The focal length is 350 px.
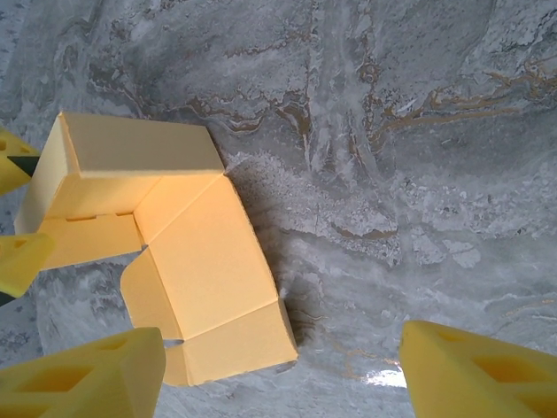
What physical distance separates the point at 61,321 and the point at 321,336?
1.729 ft

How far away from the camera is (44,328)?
0.640 meters

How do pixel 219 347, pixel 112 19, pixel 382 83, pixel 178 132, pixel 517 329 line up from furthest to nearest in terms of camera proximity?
pixel 112 19 → pixel 219 347 → pixel 178 132 → pixel 382 83 → pixel 517 329

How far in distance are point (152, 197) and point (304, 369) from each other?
199mm

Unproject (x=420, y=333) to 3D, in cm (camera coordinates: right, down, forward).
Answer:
(3.4, 3.0, 8.2)

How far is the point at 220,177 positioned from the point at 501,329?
196 mm

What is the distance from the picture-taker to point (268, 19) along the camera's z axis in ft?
0.717

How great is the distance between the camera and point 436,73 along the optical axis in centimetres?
16.1

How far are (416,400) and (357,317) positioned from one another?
121 millimetres

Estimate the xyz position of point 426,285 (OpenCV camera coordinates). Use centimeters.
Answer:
(7.5, 3.9, 17.6)

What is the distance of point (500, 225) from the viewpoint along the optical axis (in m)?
0.151

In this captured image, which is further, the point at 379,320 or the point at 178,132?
the point at 178,132

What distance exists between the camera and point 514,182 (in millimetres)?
146

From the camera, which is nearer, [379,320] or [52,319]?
[379,320]

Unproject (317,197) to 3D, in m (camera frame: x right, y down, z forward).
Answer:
(0.024, -0.007, 0.212)

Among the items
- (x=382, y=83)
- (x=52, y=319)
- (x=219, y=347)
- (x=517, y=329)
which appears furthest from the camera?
(x=52, y=319)

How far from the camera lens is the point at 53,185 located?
7.96 inches

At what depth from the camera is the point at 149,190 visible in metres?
0.317

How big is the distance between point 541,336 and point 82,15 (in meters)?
0.489

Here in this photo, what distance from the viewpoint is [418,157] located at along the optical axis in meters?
0.171

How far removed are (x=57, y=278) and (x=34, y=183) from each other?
1.305ft

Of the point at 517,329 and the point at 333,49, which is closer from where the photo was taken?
the point at 517,329

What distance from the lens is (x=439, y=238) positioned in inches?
6.65
